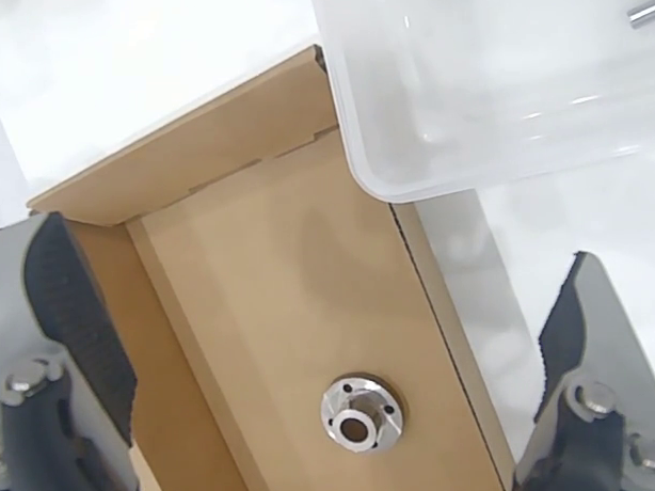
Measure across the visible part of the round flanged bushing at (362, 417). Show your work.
Actual size ~ 4.9 cm
Edges: (355, 375), (368, 453)
Size in pixels = sqrt((368 - 355)**2 + (453 - 375)**2) = 79 px
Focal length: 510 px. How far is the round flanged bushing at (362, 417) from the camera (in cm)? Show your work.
Distance from the camera = focal length * actual size / size in pixels = 510 * 4.9 / 79 = 31.6 cm
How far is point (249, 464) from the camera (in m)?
0.379
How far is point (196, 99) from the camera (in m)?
0.325
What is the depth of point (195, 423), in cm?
36.5
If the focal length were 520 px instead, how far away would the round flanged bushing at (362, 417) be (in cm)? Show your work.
Distance from the camera = focal length * actual size / size in pixels = 520 * 4.9 / 79 = 32.3 cm
